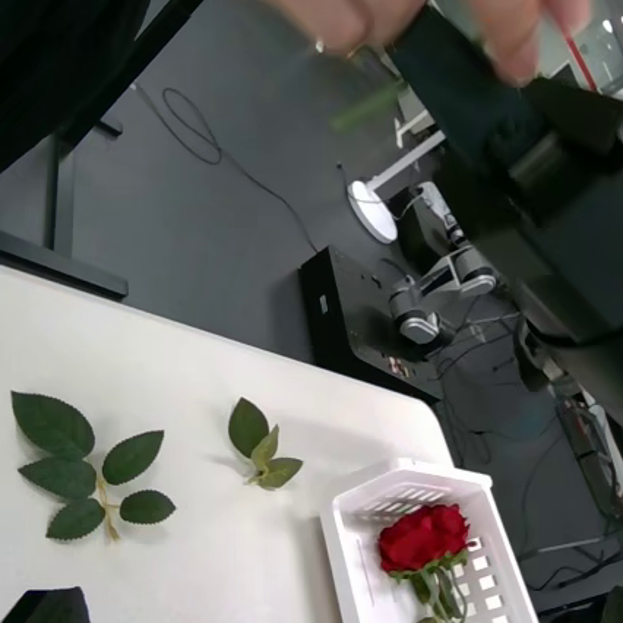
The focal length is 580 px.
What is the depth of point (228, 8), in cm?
367.1
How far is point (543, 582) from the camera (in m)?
2.995
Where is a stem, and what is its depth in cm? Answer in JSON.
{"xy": [113, 534], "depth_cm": 45.9}
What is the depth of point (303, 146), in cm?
343.1
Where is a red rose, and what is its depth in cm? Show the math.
Pixel: (420, 537)
Opposite edges: (412, 514), (431, 560)
Span in the image = √((431 - 412)² + (560 - 514)²) = 50 px
True span ≈ 5.8 cm
Depth = focal length × true span / span in the image = 580 × 5.8 / 50 = 67.3 cm
